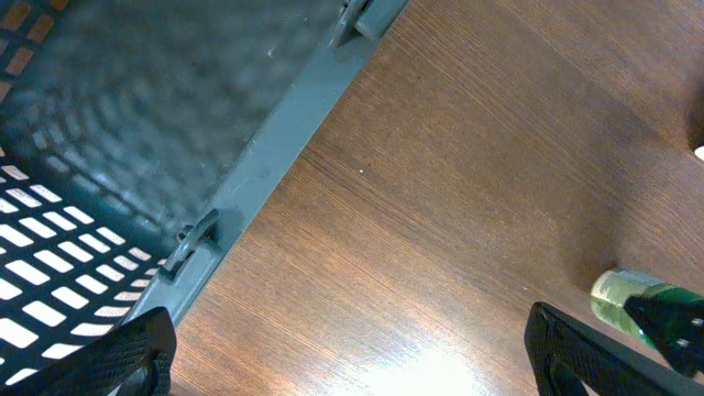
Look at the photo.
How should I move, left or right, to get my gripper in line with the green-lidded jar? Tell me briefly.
For the green-lidded jar, it's right.

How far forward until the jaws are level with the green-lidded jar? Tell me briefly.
24.5 cm ahead.

